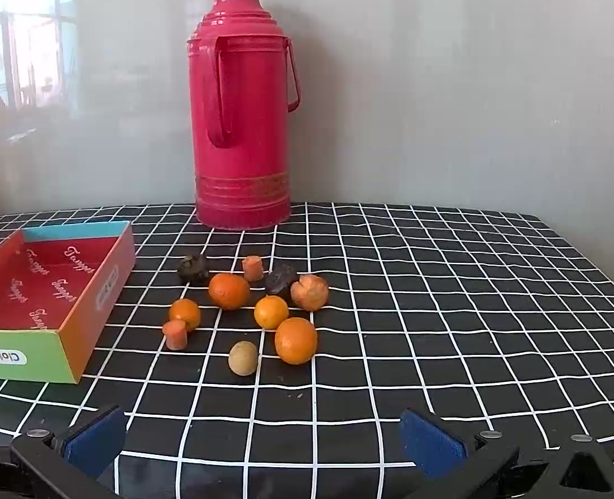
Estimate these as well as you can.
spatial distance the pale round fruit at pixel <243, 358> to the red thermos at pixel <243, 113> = 35.0 cm.
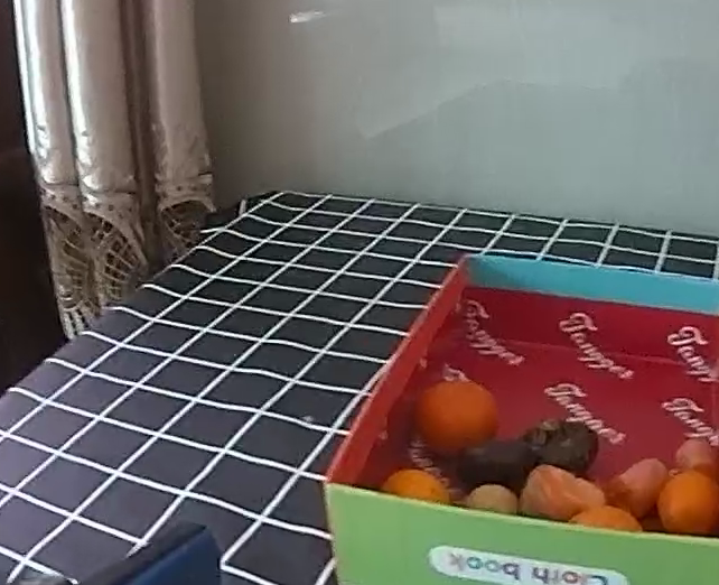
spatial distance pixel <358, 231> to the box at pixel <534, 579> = 45.6 cm.
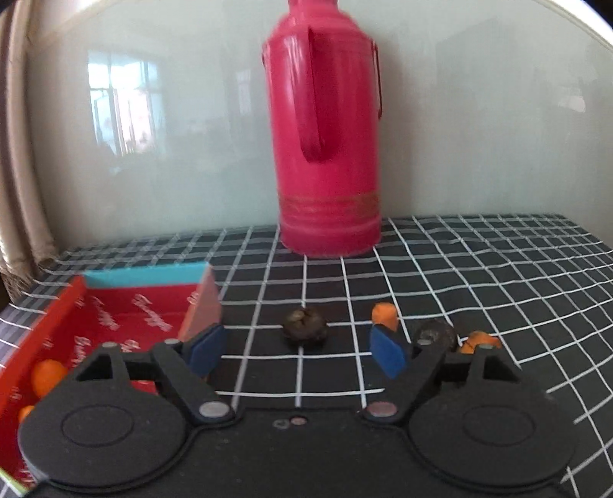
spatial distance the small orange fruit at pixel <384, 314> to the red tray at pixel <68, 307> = 31.0 cm.
